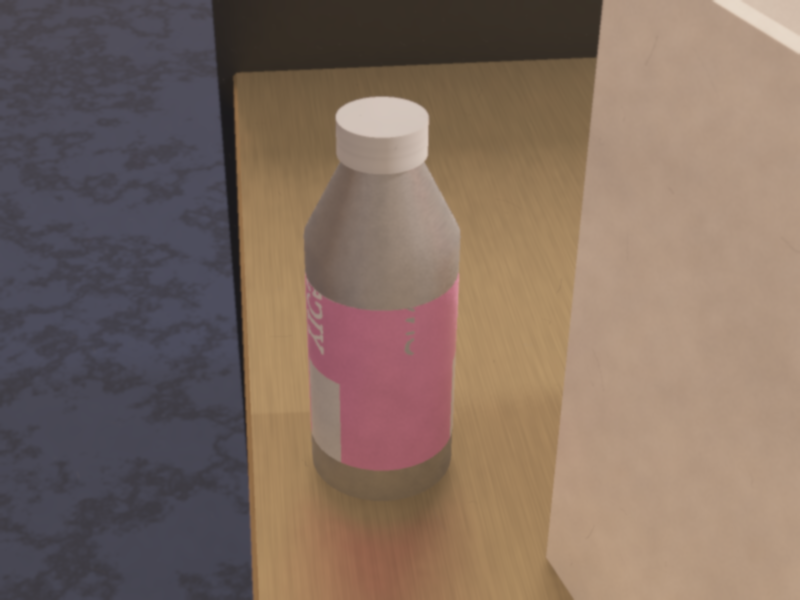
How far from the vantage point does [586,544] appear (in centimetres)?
40.9

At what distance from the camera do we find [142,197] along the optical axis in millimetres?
1956

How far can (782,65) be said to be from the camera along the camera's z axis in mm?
266

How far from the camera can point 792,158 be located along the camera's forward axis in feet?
0.881

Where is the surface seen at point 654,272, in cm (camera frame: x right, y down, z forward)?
(6.7, -0.7, 33.3)

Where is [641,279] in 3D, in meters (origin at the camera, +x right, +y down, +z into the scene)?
(0.065, -0.006, 0.340)

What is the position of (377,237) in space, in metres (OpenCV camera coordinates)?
(-0.007, -0.020, 0.410)

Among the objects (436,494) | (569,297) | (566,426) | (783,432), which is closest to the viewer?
(783,432)

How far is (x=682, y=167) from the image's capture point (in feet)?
1.017

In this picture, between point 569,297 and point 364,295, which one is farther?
point 569,297

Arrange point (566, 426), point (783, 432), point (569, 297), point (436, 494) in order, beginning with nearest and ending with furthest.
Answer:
1. point (783, 432)
2. point (566, 426)
3. point (436, 494)
4. point (569, 297)

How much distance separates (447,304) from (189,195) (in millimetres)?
1576

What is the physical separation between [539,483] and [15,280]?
4.639ft

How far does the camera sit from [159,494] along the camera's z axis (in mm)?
1402

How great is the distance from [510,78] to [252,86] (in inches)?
6.25

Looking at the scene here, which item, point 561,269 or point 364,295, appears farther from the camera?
point 561,269

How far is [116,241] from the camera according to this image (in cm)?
184.7

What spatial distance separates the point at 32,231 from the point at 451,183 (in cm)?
132.8

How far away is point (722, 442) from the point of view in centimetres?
31.8

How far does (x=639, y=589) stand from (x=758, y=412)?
0.100 meters

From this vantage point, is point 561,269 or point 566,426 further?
point 561,269

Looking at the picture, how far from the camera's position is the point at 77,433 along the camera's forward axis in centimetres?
148.7

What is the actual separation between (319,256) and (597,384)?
0.103 m
